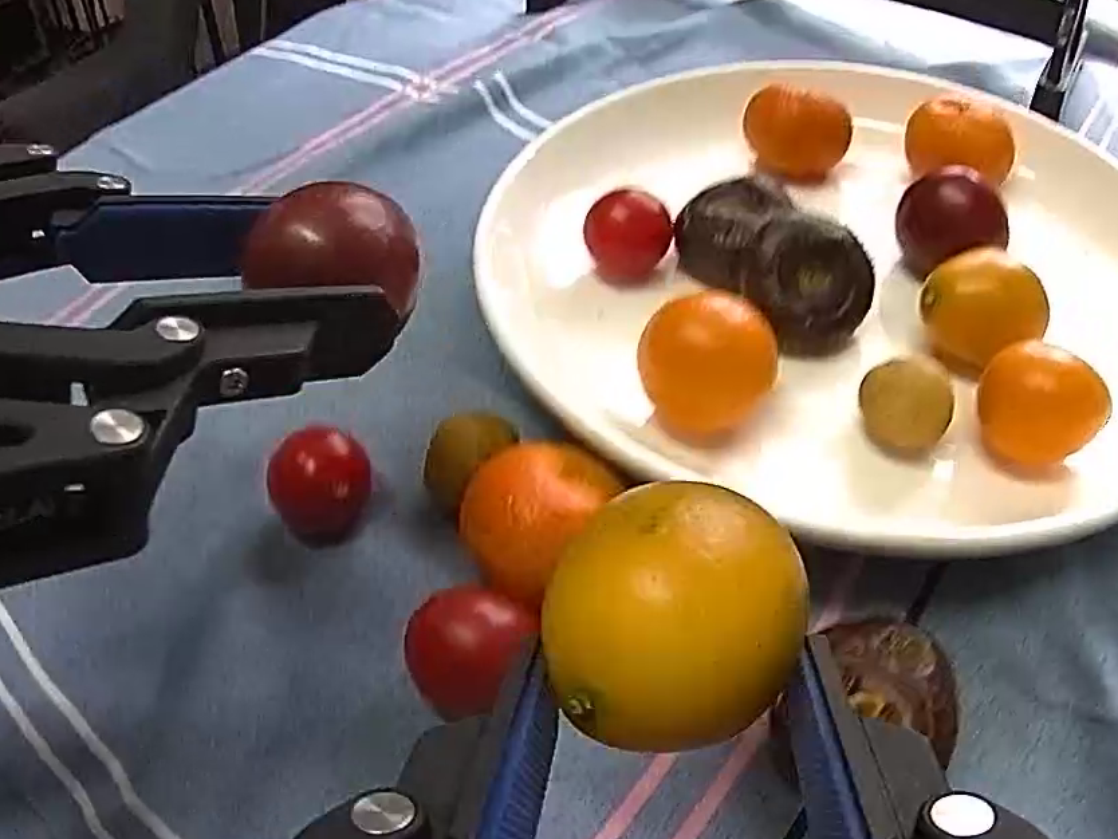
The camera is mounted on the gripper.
Q: With x counting up from the image's left edge, would assigning the brown wrinkled fruit at (893,678)'s x to the yellow-orange citrus by mistake give an x that is too small or too large?
A: too large
Q: If you read the photo like a line of Hebrew text, does the brown wrinkled fruit at (893,678) come after or before the middle?
A: before
Q: Approaching the yellow-orange citrus to sweep it apart from the small greenish fruit at (467,453): come at it from the right or left, in camera terms?
A: left
Q: Suppose a radar at the camera lens pinged once. Would the echo off the tangerine at (524,511) arrive before the echo off the yellow-orange citrus?
A: no
Q: In a top-to-bottom list of what's in the photo, would the brown wrinkled fruit at (893,678) be placed ahead of the small greenish fruit at (467,453)?
A: no
